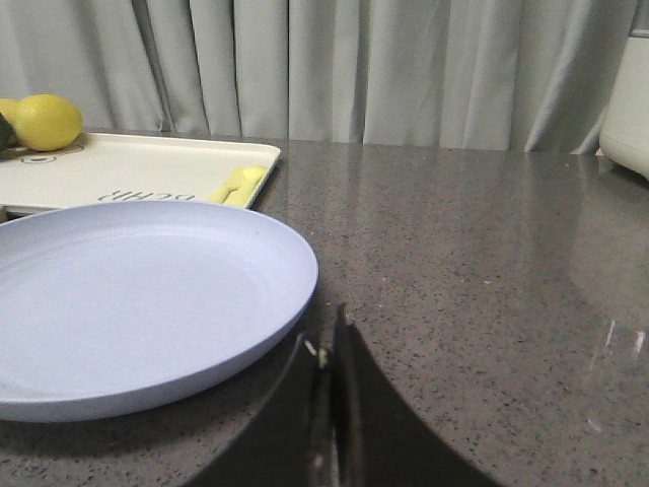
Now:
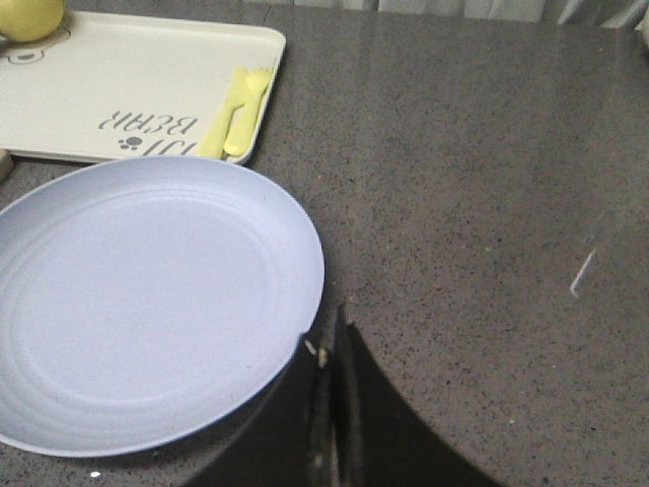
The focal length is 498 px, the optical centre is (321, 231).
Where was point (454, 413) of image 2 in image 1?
[472, 409]
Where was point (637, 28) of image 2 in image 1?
[597, 154]
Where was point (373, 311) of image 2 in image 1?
[372, 326]
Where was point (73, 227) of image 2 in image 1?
[56, 258]
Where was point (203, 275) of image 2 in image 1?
[188, 295]
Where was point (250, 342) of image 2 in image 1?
[236, 344]
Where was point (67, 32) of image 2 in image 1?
[80, 148]
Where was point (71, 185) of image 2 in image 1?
[62, 220]
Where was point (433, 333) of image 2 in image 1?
[439, 343]
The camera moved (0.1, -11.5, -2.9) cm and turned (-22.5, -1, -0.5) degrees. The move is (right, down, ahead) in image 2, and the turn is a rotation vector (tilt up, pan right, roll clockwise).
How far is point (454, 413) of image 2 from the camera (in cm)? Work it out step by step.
In image 1: (472, 409)
Lens distortion: small
With the camera's turn undone = (472, 409) rotated by (22.5, 1, 0.5) degrees = (472, 208)
Shift in y = 208 - 413 = -205 px
Pixels from centre = 208 - 231 = -23 px
Depth = (focal length * move down - pixels from centre * move ahead) / shift = (498 * (-11.5) - (-23) * (-2.9)) / (-205) = (-5727 - 66.7) / (-205) = -5793.7 / (-205) = 28.3 cm
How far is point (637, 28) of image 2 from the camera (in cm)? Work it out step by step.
In image 1: (597, 154)
Lens distortion: small
With the camera's turn undone = (597, 154) rotated by (22.5, 1, 0.5) degrees = (655, -71)
Shift in y = -71 - 28 = -99 px
Pixels from centre = -71 - 231 = -302 px
Depth = (focal length * move down - pixels from centre * move ahead) / shift = (498 * (-11.5) - (-302) * (-2.9)) / (-99) = (-5727 - 875.8) / (-99) = -6602.8 / (-99) = 66.7 cm
